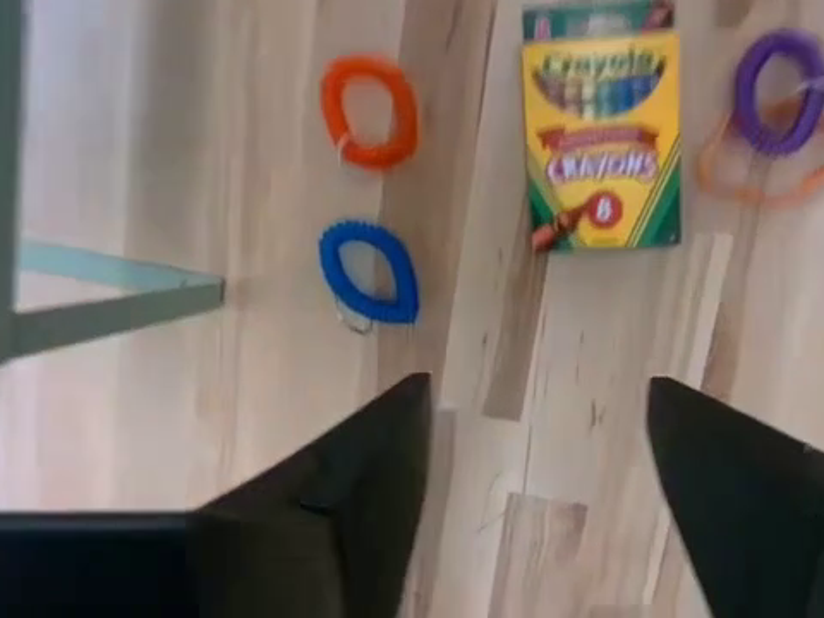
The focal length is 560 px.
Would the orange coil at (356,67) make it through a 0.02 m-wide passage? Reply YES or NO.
NO
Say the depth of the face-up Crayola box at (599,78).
0.255 m
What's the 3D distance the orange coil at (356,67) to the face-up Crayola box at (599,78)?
0.116 m
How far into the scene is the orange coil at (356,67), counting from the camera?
0.265 m
